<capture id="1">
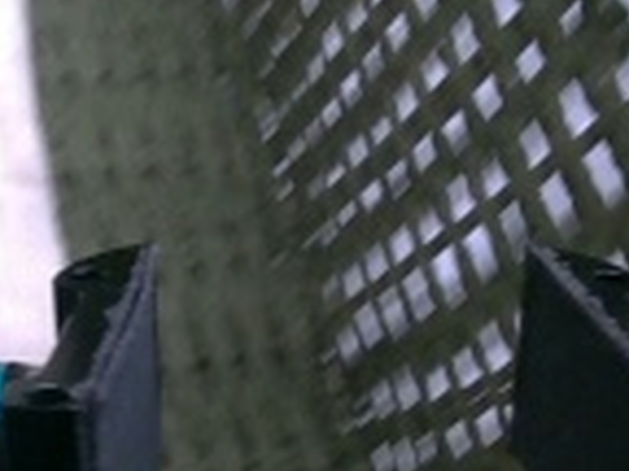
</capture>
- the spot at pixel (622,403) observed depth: 8.4 cm
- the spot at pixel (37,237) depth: 19.5 cm
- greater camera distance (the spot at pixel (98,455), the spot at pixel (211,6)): the spot at pixel (211,6)
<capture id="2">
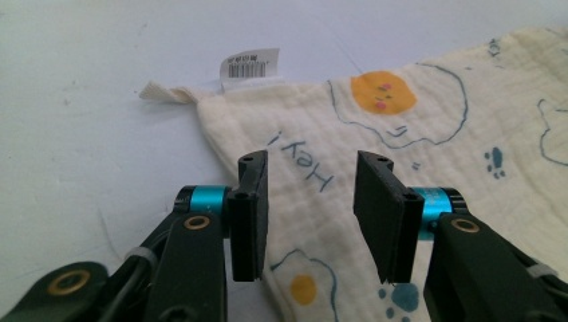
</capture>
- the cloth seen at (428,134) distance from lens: 15.3 cm
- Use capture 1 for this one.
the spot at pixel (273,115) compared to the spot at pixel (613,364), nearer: the spot at pixel (613,364)
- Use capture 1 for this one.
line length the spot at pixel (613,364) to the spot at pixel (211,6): 17.9 cm
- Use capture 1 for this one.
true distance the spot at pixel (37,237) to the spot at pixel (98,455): 13.0 cm
